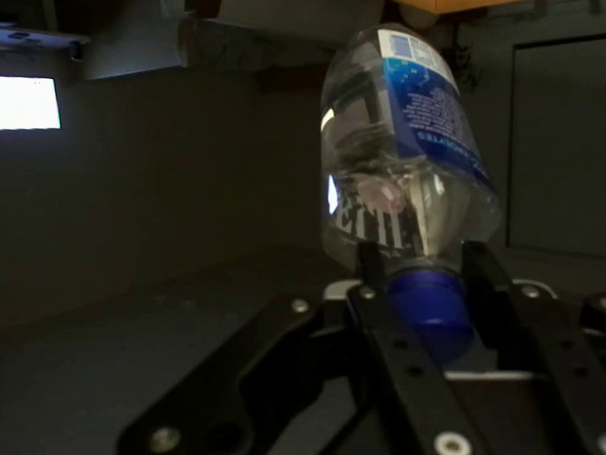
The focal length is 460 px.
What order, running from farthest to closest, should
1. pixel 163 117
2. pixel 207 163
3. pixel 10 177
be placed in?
pixel 207 163 > pixel 163 117 > pixel 10 177

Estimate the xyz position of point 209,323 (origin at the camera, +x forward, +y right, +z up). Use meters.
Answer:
(2.706, -0.532, -0.552)

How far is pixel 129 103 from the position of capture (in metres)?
3.029

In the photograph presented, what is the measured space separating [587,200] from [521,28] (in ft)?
3.807

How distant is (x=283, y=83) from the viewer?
354.6cm

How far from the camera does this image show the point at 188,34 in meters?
2.349

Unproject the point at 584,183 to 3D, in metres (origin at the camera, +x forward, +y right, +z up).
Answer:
(2.804, 1.787, 0.279)

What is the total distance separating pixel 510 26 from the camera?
281.5 centimetres

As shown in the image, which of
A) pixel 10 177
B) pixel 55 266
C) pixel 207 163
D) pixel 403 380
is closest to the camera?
pixel 403 380

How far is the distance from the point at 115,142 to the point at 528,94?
2632mm

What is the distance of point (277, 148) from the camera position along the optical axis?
12.142 ft

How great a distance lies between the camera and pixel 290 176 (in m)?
3.703

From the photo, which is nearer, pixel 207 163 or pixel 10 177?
pixel 10 177

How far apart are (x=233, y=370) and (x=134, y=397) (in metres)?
2.267

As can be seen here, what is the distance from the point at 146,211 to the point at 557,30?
2.868 meters

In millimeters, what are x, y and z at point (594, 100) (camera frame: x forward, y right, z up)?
(2696, 1779, 779)

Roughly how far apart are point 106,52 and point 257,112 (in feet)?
4.415

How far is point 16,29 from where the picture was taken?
230.2 centimetres

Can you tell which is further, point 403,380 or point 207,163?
point 207,163

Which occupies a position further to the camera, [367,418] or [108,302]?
[108,302]

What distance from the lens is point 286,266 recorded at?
11.328ft

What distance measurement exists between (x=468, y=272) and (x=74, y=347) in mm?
2756

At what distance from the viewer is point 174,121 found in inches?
127.88
